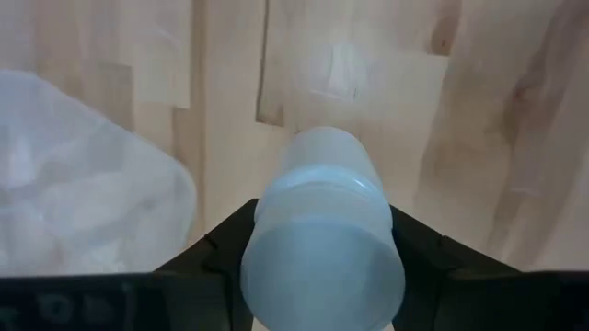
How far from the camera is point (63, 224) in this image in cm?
25.5

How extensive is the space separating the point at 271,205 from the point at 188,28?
0.424ft

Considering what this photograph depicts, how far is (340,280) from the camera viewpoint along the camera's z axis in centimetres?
6.6

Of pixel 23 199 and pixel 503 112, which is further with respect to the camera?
pixel 23 199

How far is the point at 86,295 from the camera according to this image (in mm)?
34

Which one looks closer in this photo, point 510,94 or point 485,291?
point 485,291

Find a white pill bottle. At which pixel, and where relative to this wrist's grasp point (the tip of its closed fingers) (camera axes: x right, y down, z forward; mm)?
[322, 248], offset (-4, 0, -44)

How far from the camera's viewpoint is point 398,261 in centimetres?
6.4

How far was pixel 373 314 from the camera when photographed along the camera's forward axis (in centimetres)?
6.8

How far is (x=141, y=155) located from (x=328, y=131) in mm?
140

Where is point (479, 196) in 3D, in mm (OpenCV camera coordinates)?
(85, 15, 136)

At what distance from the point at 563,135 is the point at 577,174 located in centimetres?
1.7

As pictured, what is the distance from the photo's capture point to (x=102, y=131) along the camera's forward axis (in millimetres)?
206

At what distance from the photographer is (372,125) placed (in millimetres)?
142

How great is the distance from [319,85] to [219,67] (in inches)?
2.22

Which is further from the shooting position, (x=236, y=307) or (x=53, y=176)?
(x=53, y=176)

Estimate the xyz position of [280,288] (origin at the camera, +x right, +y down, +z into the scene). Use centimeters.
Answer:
(-0.3, 2.8, 6.6)

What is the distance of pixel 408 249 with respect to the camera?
73 millimetres
